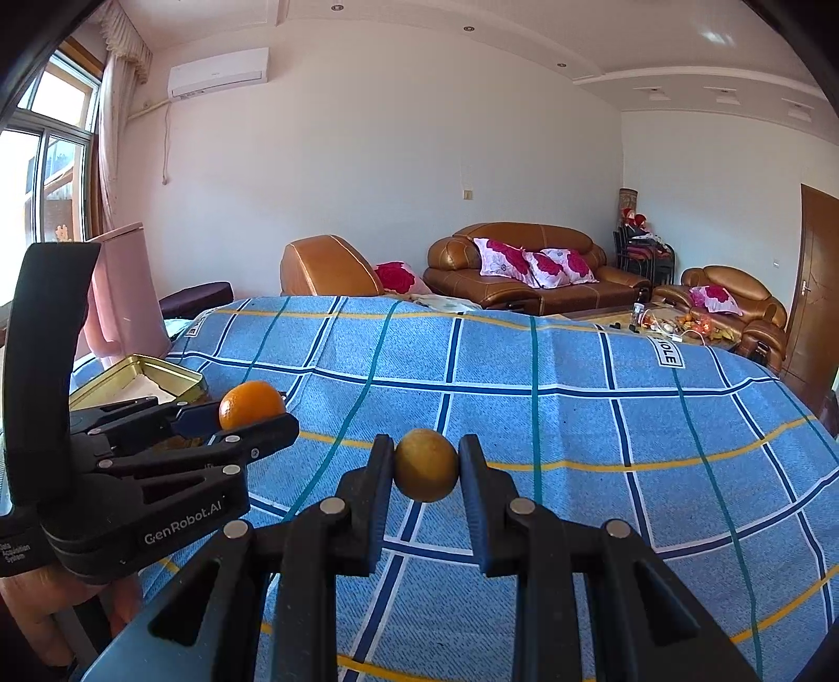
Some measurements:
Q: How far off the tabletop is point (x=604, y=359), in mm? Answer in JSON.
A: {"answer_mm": 36}
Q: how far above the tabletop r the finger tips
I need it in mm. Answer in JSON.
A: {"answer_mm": 79}
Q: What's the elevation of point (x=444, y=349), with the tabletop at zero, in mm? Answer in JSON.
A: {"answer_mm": 34}
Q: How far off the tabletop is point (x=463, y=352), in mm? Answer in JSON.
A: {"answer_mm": 34}
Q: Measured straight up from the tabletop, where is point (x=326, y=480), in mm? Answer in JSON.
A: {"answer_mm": 0}
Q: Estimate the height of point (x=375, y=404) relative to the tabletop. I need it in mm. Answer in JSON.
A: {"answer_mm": 0}
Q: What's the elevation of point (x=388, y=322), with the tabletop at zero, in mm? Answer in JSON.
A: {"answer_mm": 46}
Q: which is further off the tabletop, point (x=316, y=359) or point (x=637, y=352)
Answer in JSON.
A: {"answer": "point (x=637, y=352)"}
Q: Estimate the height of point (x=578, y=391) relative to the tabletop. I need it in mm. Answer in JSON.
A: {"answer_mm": 18}
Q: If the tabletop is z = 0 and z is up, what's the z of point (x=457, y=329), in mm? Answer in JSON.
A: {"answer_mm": 48}
